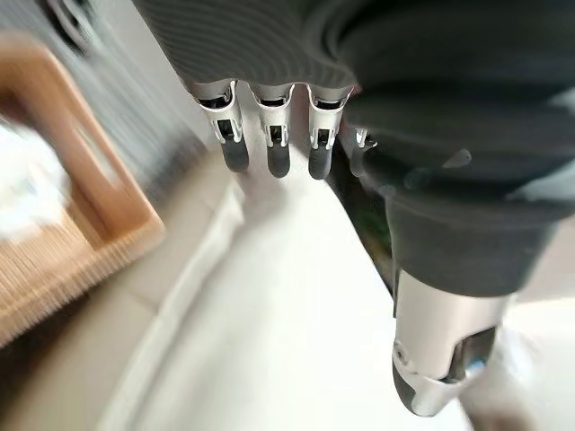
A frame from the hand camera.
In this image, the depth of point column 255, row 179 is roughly 70.6 cm.
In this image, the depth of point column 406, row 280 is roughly 7.1 cm.
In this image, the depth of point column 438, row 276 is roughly 6.3 cm.
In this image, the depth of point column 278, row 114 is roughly 14.5 cm.
